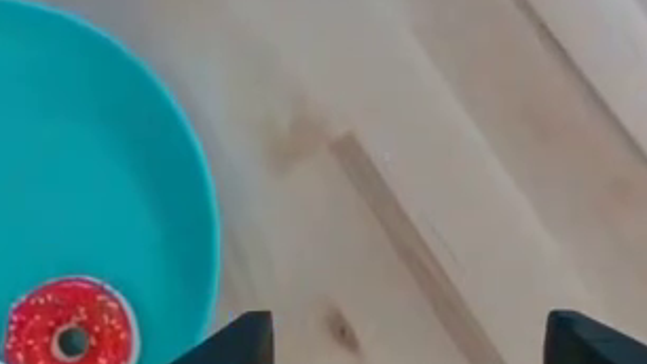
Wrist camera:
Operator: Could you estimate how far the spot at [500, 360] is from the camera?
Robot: Looks like 26.7 centimeters.
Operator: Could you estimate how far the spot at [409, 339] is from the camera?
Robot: Looks like 27.0 centimeters.
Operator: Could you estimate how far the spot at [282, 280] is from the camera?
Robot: Looks like 27.7 centimeters.
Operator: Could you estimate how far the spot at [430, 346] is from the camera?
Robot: Looks like 27.0 centimeters.
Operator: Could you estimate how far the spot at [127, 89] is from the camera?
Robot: Looks like 27.5 centimeters.
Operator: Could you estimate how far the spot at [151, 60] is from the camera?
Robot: Looks like 29.7 centimeters.
